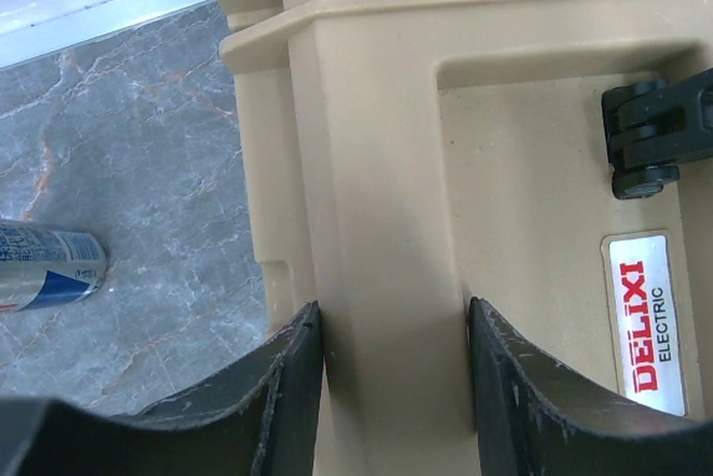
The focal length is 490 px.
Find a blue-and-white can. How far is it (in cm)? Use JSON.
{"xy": [51, 268], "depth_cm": 27.6}
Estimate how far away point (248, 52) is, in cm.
15.0
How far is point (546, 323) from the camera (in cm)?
16.3
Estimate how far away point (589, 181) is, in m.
0.167
